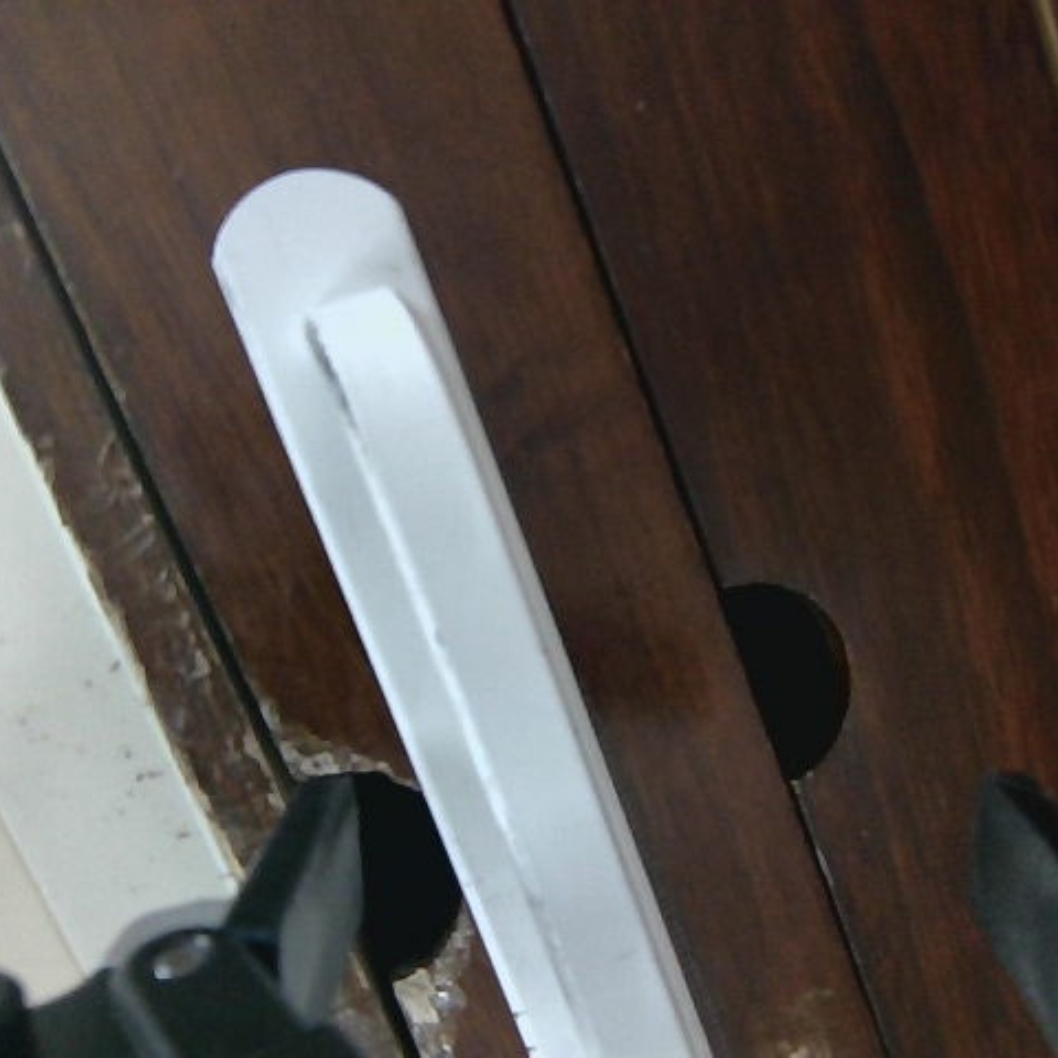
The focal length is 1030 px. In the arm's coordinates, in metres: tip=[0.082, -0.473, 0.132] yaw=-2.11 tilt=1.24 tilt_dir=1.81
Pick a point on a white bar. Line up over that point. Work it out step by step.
White bar: at (336, 314)
Where the gripper would land: (660, 775)
Gap right in the image ≈ -0.055 m
Gap up in the image ≈ 0.059 m
Image right, in the arm's axes = (cos(yaw), sin(yaw)) = (cos(-2.11), sin(-2.11)) = (-0.513, -0.858)
Image up, in the arm's axes = (-sin(yaw), cos(yaw)) = (0.858, -0.513)
Move = gap right × image right + gap up × image up = -0.055 × (-0.513, -0.858) + 0.059 × (0.858, -0.513) = (0.079, 0.017) m
Goal = tip + move = (0.082, -0.473) + (0.079, 0.017) = (0.161, -0.456) m
Length of the move = √(0.079² + 0.017²) = 0.081 m
Already lined up (within 0.02 m)? 0.081 ≥ 0.02, so no
